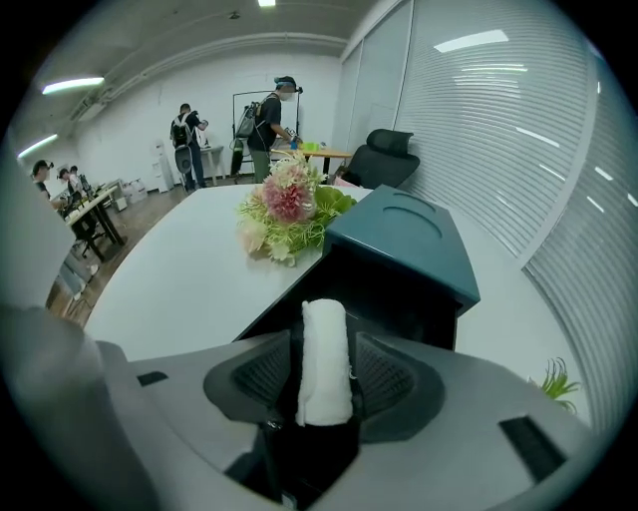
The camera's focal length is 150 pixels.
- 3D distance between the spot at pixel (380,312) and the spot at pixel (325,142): 139.4 inches.
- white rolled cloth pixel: (324,360)
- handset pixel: Not found.
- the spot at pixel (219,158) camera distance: 104.5 inches.
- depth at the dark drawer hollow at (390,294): 5.5 inches.
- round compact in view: N.
